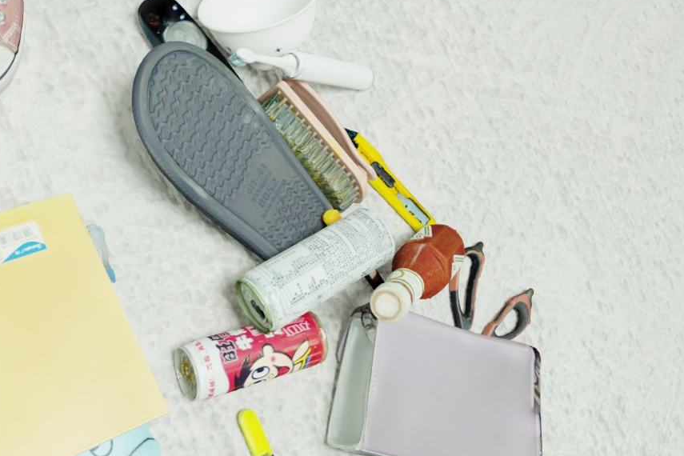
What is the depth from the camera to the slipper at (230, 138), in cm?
67.6
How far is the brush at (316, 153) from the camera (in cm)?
73.1
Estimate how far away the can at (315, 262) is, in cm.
66.6
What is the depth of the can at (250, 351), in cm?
66.7
